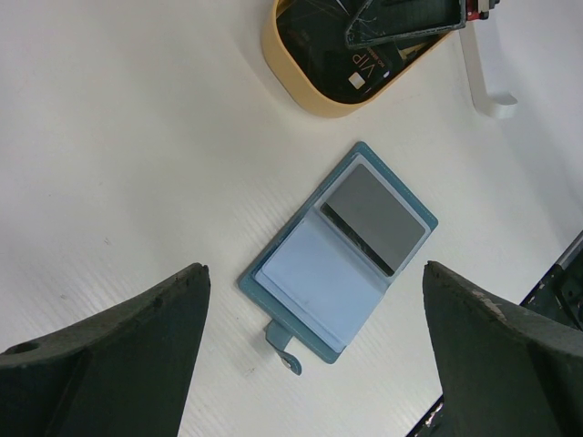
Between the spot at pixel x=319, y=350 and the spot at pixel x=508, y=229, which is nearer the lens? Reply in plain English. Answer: The spot at pixel x=319, y=350, it seems.
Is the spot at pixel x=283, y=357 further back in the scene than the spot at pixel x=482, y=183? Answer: no
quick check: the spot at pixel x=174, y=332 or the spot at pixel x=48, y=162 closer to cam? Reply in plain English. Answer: It looks like the spot at pixel x=174, y=332 is nearer.
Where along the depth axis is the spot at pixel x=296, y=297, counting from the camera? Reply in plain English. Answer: Approximately 29.9 cm.
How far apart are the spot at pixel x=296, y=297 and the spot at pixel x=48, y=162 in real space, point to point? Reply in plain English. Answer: Looks like 19.0 cm.
